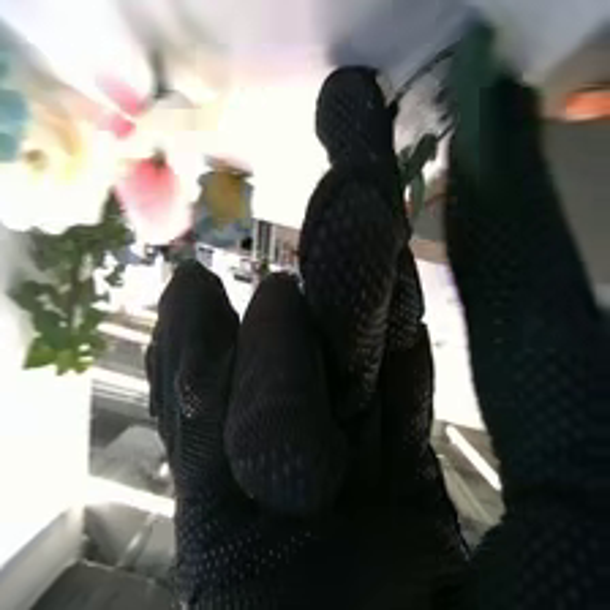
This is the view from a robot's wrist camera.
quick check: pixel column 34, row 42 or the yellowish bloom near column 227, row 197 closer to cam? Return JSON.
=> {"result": "pixel column 34, row 42"}
